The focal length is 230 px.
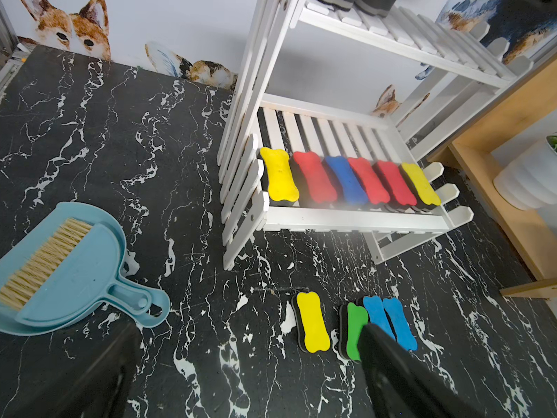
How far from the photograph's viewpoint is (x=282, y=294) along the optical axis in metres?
0.357

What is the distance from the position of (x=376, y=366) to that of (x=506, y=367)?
55.1 cm

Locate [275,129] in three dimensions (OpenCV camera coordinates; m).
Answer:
(-0.006, -0.103, 0.321)

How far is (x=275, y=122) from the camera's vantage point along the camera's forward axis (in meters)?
0.329

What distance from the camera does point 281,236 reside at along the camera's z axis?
15.98 inches

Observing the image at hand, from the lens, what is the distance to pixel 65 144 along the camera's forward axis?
328 millimetres

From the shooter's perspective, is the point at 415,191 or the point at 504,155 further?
the point at 504,155

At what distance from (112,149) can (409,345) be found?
0.562m

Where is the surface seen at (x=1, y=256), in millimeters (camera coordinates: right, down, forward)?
(-325, 52, 236)

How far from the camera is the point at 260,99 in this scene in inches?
9.12

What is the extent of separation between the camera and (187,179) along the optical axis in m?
0.386

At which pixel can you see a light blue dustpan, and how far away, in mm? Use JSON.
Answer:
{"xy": [68, 271], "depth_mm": 246}

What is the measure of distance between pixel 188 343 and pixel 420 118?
0.459 metres

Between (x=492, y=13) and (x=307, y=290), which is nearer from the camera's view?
(x=307, y=290)

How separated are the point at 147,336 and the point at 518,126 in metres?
0.917

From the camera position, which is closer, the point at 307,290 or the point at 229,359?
the point at 229,359

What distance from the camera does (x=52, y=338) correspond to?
0.741 ft

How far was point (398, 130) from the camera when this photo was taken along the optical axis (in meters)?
0.437
